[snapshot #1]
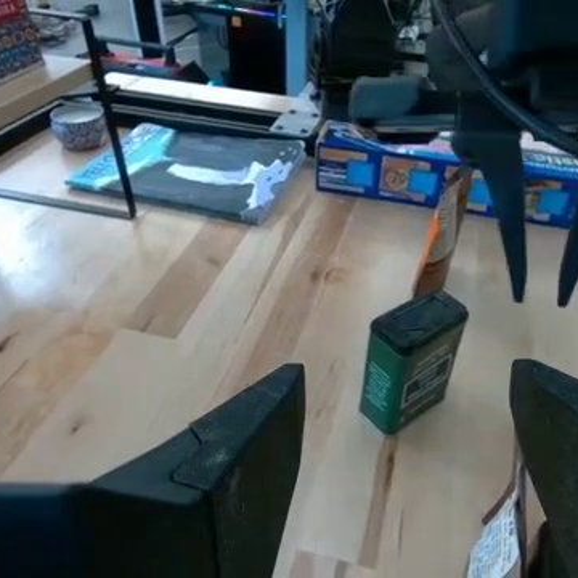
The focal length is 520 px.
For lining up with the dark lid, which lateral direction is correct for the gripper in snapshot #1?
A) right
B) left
A)
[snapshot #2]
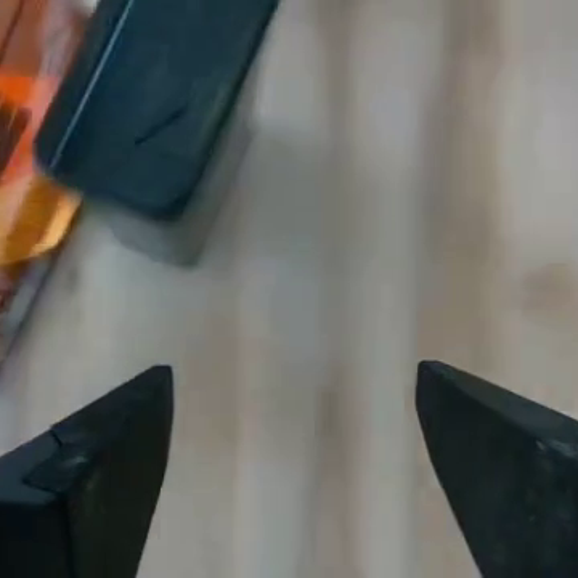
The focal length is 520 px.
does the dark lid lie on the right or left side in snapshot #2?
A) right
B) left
B)
